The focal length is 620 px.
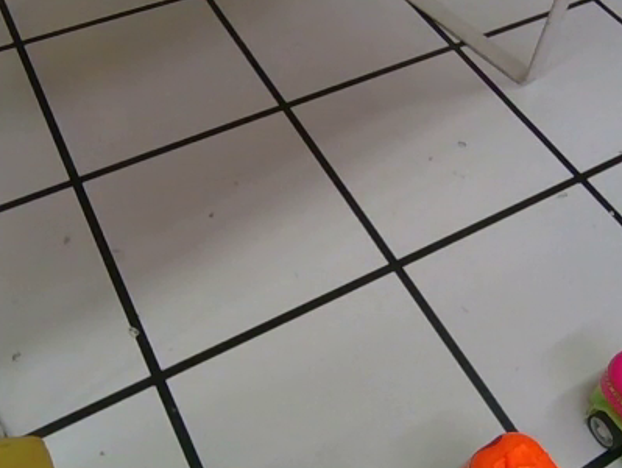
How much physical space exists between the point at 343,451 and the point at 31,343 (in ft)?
0.39

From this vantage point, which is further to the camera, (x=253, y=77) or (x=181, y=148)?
(x=253, y=77)

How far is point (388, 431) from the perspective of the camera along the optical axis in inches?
8.27

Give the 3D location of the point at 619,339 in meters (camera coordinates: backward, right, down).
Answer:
(-0.229, 0.119, 0.041)

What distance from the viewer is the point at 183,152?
0.28 metres

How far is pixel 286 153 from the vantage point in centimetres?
28.1

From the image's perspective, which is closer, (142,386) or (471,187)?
(142,386)

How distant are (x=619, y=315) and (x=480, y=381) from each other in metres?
0.07

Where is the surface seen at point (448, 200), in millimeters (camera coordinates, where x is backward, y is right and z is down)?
(-266, 60, -15)

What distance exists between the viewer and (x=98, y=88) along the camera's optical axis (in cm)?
30.4

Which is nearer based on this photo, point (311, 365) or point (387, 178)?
point (311, 365)

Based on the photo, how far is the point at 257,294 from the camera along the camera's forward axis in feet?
0.79

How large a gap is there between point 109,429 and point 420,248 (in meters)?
0.13

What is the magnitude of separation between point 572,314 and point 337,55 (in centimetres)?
17.4

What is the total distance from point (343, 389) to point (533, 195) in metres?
0.12

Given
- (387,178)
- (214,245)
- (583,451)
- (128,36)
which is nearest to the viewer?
(583,451)

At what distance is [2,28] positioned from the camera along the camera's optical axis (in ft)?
1.07

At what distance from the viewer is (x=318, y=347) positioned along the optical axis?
0.747ft

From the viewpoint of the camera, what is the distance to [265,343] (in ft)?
0.75

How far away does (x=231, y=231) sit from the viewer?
25.7 centimetres

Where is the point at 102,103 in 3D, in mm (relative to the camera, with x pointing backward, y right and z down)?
(-297, -98, -61)

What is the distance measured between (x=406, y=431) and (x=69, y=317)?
131 millimetres

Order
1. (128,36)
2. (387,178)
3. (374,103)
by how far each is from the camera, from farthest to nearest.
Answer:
(128,36)
(374,103)
(387,178)
